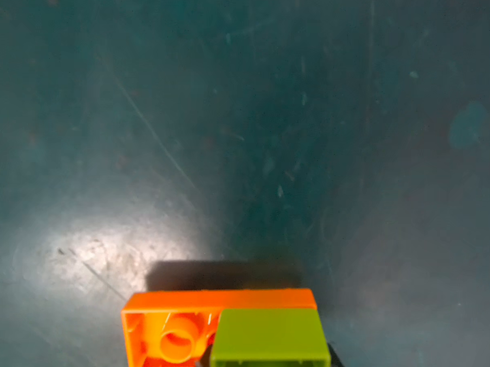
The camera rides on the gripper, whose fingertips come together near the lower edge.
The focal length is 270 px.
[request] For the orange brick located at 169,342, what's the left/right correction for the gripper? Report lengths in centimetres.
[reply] Measured left/right from the fingertips, the orange brick located at 169,342 sits 3.5 centimetres left.
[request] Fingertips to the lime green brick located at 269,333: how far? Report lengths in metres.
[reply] Measured from the fingertips, the lime green brick located at 269,333 is 0.021 metres away.
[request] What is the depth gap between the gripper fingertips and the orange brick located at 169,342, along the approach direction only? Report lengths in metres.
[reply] Only counting the approach direction, the orange brick located at 169,342 is forward of the fingertip plane by 0.005 metres.
